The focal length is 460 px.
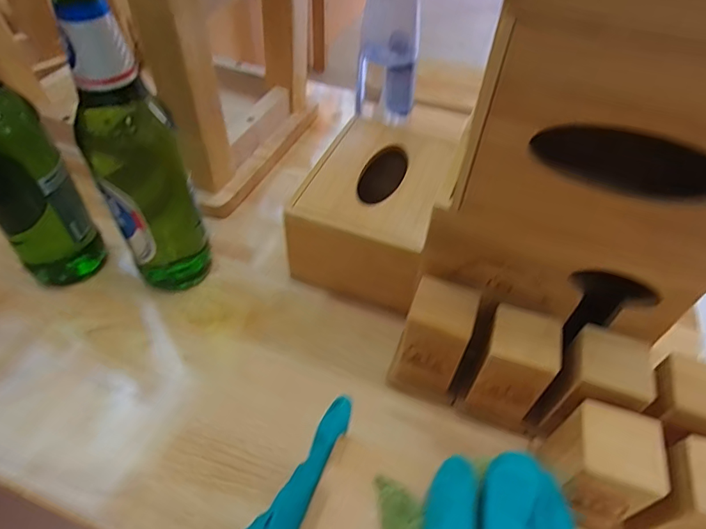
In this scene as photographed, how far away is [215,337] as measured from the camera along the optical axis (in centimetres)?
38.9

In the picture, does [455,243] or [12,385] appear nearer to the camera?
[455,243]

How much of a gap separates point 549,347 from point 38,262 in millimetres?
435

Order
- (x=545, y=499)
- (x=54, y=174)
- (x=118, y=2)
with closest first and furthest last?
1. (x=545, y=499)
2. (x=118, y=2)
3. (x=54, y=174)

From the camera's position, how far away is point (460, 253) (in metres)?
0.316

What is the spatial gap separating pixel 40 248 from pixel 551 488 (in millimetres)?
441

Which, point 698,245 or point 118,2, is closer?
point 698,245

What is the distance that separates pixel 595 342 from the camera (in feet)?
0.989

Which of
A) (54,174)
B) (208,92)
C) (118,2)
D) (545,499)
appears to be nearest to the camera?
(545,499)

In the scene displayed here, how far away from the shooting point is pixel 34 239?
407 millimetres

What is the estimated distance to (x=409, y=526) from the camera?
0.606 ft

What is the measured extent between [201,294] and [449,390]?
0.234 meters

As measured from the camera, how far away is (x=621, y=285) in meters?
0.314

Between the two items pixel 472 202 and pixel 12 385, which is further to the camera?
pixel 12 385

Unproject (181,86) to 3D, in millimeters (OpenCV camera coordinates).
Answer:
(-146, -152, 388)

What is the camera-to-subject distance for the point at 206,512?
11.97 inches

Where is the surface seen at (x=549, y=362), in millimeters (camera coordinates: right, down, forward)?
(125, 62, 289)

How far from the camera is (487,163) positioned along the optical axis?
0.258 m

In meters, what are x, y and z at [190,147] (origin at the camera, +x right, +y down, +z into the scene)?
(-0.154, -0.111, 0.431)

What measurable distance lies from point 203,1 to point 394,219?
234 millimetres

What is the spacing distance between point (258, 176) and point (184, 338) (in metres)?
0.211

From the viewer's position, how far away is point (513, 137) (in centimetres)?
24.1

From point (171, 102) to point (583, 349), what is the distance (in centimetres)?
38.1
